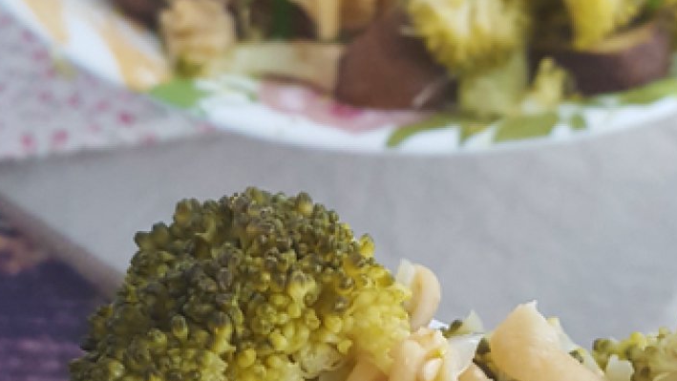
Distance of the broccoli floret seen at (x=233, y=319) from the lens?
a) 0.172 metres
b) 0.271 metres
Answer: a)
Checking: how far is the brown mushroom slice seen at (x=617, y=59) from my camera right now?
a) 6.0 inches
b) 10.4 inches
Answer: b)
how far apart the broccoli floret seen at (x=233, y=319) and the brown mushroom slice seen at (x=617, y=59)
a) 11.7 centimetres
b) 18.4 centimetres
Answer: a)
